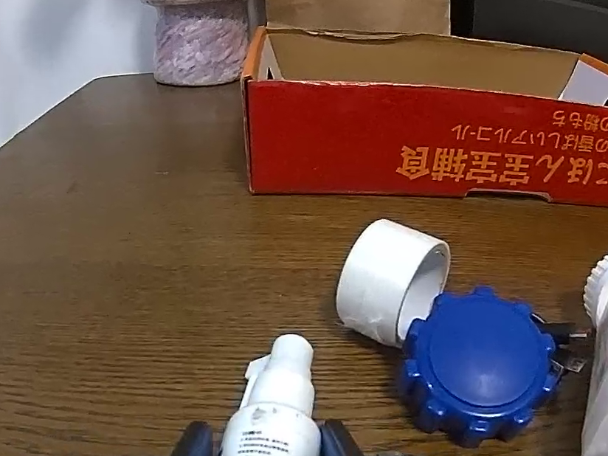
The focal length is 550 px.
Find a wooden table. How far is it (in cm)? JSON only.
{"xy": [50, 339], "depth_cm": 22.1}
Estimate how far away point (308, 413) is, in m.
0.154
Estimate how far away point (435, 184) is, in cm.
31.7
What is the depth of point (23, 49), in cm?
64.9
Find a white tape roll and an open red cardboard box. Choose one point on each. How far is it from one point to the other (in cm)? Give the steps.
White tape roll: at (386, 280), depth ≈ 18.8 cm
Open red cardboard box: at (456, 154), depth ≈ 30.3 cm
Gap in the image plane ≈ 10.5 cm
Depth gap = 30.3 − 18.8 = 11.5 cm
Distance = √(gap in the image plane² + depth gap²) = √(10.5² + 11.5²) = 15.6 cm
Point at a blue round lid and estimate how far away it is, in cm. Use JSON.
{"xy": [482, 368], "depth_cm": 16.5}
